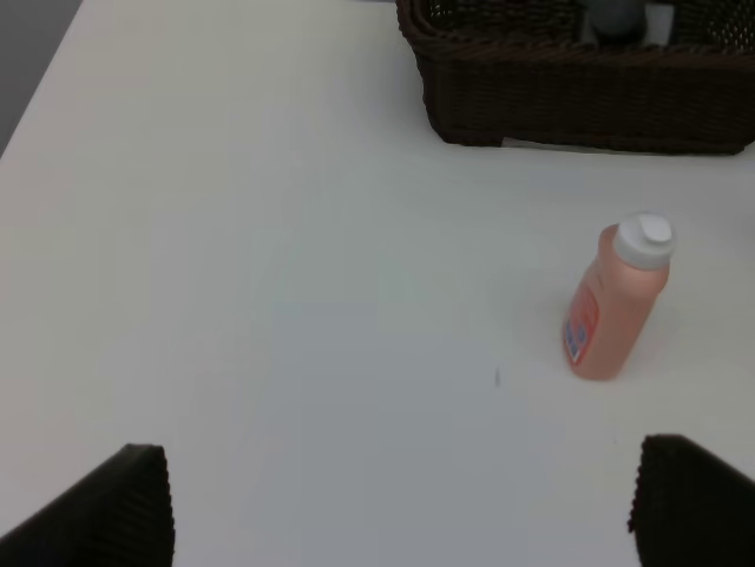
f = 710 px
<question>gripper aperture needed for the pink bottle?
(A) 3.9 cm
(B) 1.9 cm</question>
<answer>(A)</answer>
